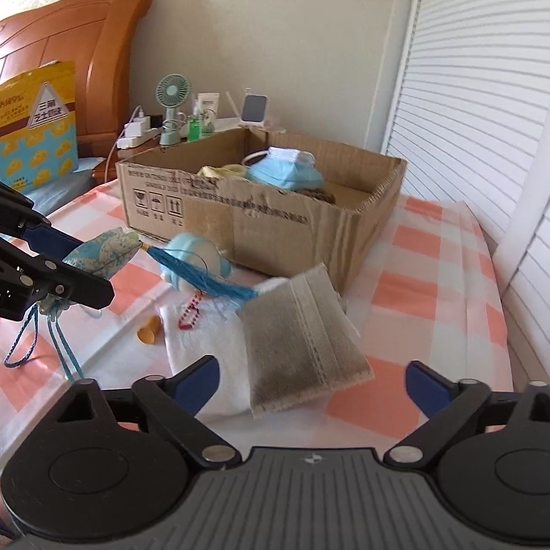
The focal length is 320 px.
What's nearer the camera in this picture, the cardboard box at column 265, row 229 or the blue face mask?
The cardboard box
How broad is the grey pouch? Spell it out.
Six centimetres
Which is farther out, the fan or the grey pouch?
The fan
